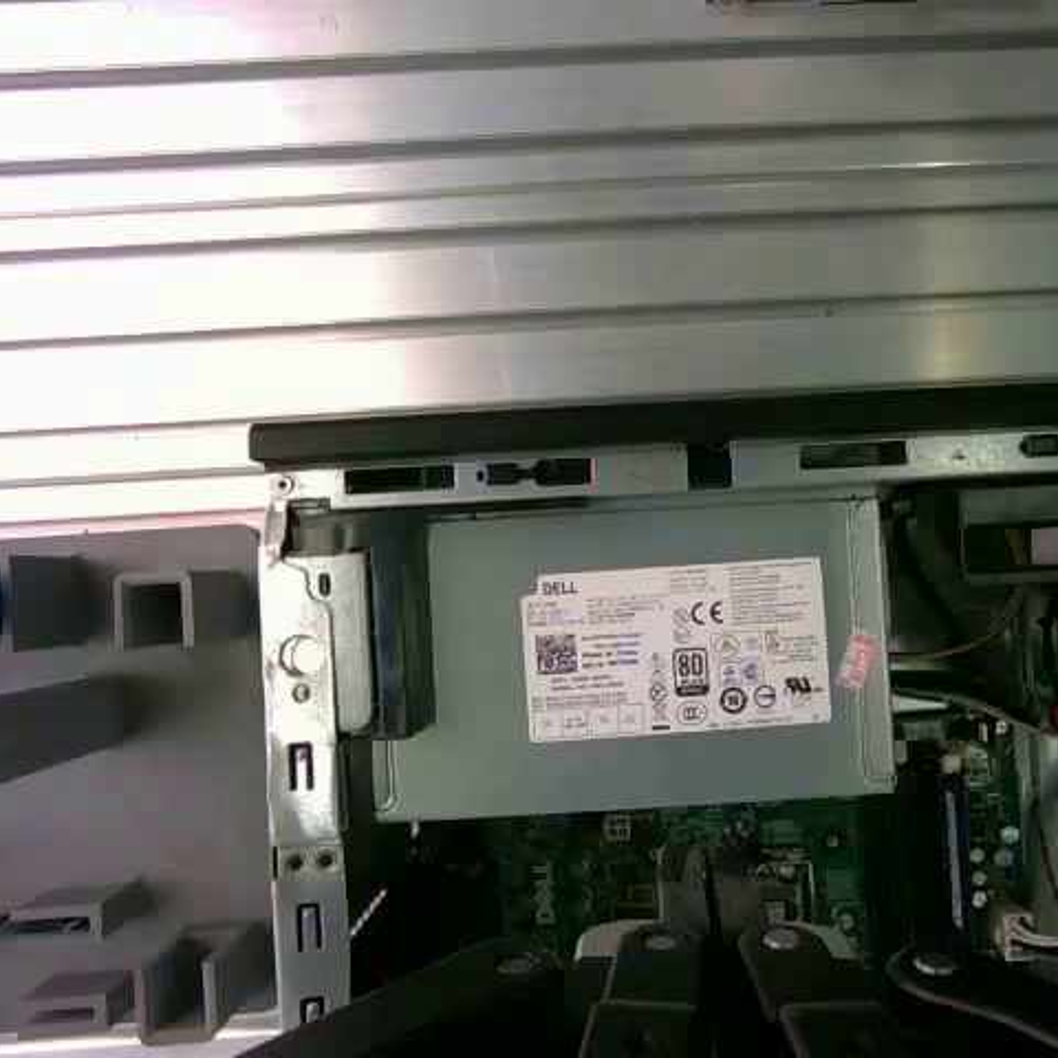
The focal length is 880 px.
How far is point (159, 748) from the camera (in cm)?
36.6
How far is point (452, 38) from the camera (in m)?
0.380
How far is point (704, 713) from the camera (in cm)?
22.2
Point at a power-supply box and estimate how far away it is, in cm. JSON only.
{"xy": [642, 664], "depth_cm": 22.2}
